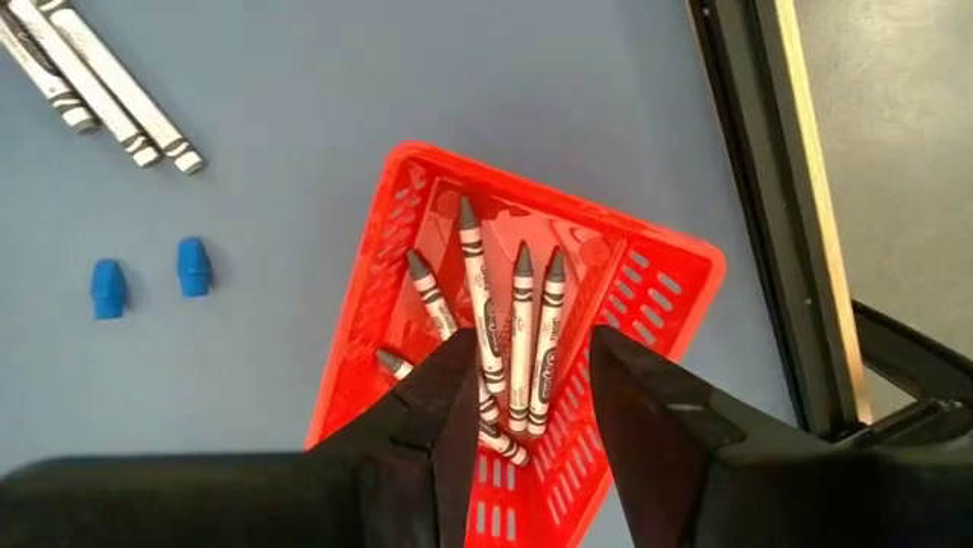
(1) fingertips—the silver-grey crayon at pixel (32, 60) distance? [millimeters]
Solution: about 214 mm
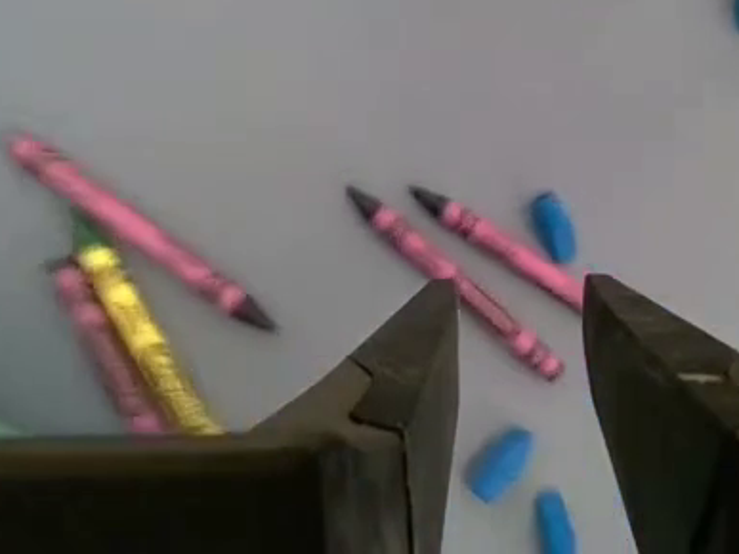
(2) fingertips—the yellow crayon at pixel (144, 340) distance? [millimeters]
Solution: about 124 mm
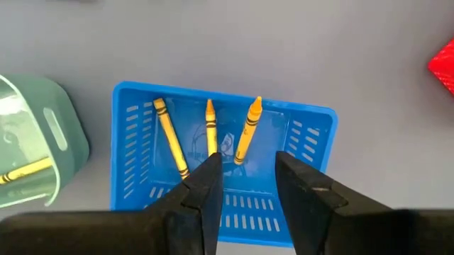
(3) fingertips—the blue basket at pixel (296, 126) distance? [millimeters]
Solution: about 105 mm
